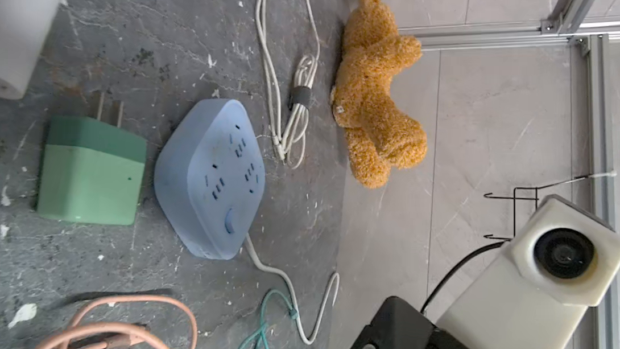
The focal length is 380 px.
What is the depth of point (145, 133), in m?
0.245
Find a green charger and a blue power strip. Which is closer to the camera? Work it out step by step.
Green charger: at (90, 173), depth ≈ 17.6 cm
Blue power strip: at (211, 176), depth ≈ 26.3 cm
Comparison: 17.6 < 26.3
Closer to the camera: green charger
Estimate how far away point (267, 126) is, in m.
0.419
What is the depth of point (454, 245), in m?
0.755
